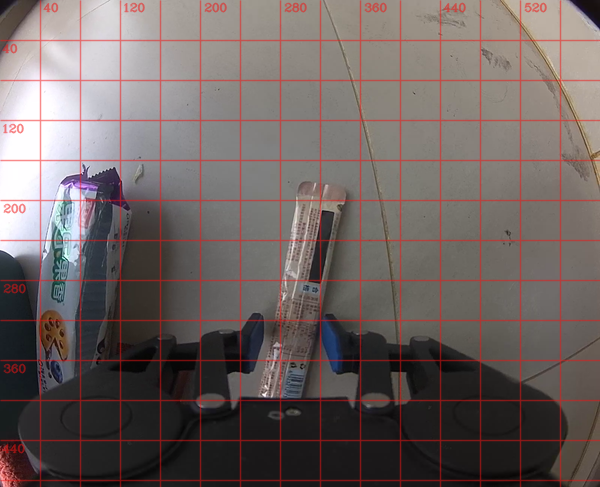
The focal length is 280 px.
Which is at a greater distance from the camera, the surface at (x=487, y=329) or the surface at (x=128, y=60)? surface at (x=128, y=60)
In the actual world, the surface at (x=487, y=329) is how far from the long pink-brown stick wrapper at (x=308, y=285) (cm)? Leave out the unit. 10.8
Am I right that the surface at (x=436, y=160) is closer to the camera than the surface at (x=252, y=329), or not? No.
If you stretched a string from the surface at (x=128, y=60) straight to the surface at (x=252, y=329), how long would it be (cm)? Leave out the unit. 23.3
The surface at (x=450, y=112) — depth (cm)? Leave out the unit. 13.9
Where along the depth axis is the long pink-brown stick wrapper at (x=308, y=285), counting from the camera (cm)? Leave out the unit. 13.8
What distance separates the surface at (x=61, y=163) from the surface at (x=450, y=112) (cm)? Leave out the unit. 28.3
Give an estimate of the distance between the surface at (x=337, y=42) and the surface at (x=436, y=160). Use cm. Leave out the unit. 10.4
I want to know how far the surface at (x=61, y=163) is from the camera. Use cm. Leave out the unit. 15.5
